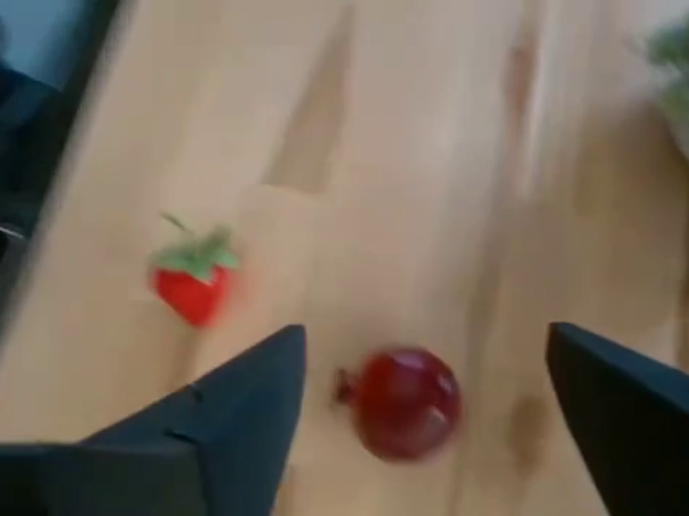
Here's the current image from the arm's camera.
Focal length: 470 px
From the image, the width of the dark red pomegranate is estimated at 1.7 in.
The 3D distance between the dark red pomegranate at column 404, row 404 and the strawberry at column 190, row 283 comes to 4.0 in.
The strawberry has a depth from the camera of 7.7 in.
